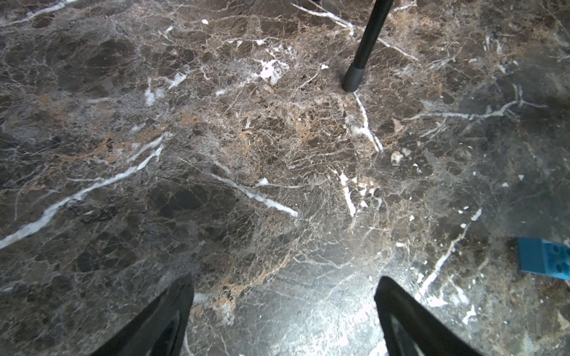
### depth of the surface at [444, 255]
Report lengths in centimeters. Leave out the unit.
19.6

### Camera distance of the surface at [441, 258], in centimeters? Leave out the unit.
19.4

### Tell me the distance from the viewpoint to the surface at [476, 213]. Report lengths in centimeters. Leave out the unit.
21.3

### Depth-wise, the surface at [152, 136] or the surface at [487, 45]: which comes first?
surface at [152, 136]

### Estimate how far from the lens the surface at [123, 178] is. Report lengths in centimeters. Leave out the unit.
16.6

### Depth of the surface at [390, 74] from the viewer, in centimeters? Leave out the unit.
23.9

